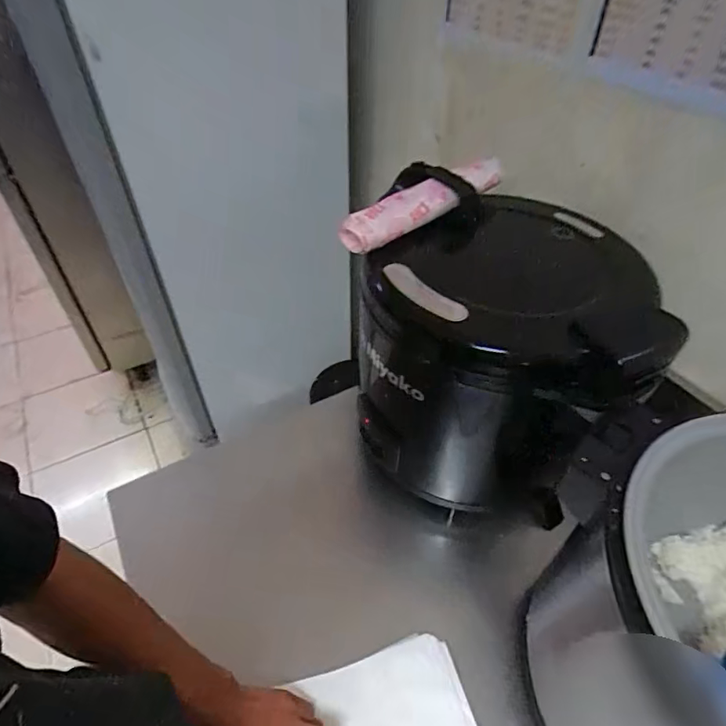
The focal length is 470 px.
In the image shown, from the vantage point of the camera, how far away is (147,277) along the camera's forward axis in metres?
1.022

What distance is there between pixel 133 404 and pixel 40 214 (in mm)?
822

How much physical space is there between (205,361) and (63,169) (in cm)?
56.0

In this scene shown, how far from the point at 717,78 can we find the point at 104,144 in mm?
893

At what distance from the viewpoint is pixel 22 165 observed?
1180 millimetres

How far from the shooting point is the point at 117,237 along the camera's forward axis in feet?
3.268

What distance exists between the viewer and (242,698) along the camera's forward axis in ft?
1.663

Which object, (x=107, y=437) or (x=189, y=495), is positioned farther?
(x=107, y=437)

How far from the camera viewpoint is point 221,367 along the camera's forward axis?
3.964 feet

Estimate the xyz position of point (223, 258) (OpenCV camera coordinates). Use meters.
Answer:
(-0.270, -0.203, 0.912)

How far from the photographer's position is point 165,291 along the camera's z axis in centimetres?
101.6

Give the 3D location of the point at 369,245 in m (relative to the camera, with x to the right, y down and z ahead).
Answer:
(0.008, -0.147, 0.591)

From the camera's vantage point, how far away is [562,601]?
56.2 centimetres

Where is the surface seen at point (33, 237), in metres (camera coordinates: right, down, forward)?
(-0.942, -0.357, 1.345)

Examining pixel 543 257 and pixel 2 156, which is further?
pixel 2 156

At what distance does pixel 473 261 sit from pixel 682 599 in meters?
0.498

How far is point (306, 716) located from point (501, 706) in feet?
0.881

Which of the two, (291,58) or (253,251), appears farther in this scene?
(253,251)

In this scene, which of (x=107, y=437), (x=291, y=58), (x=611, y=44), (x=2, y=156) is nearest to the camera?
(x=291, y=58)

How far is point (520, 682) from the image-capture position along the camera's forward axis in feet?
2.023

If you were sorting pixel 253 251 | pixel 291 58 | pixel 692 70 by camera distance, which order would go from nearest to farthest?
1. pixel 291 58
2. pixel 692 70
3. pixel 253 251

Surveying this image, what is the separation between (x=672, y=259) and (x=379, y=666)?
0.673m

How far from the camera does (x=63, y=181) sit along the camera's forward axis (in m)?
1.149
